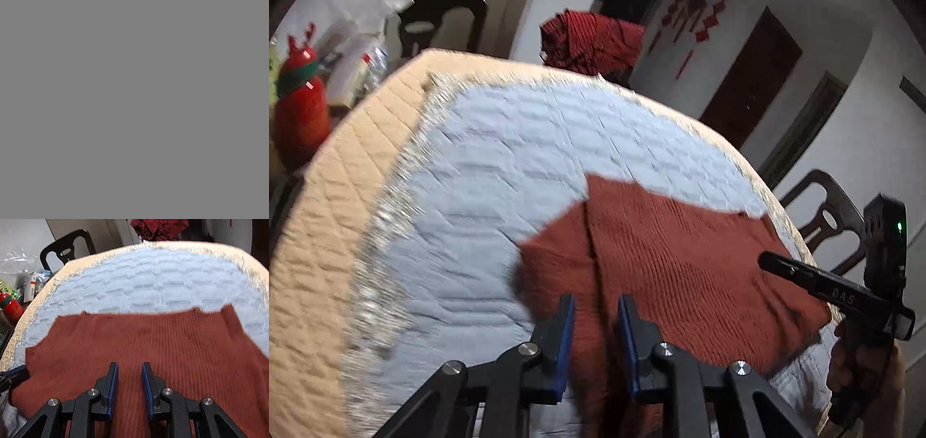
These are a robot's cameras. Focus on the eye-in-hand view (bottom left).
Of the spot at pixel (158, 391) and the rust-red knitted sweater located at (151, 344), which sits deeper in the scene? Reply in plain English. Given the spot at pixel (158, 391) and the rust-red knitted sweater located at (151, 344), the farther one from the lens is the rust-red knitted sweater located at (151, 344).
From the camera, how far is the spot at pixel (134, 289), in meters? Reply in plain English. The z-distance from the camera to the spot at pixel (134, 289) is 0.262 meters.
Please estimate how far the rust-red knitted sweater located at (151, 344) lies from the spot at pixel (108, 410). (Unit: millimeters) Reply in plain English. The rust-red knitted sweater located at (151, 344) and the spot at pixel (108, 410) sit about 103 millimeters from each other.
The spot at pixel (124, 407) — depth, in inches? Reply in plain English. The camera sees the spot at pixel (124, 407) at a depth of 4.2 inches.
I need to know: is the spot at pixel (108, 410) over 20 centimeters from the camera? no
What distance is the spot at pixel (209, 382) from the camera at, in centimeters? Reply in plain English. The camera sees the spot at pixel (209, 382) at a depth of 10.6 centimeters.
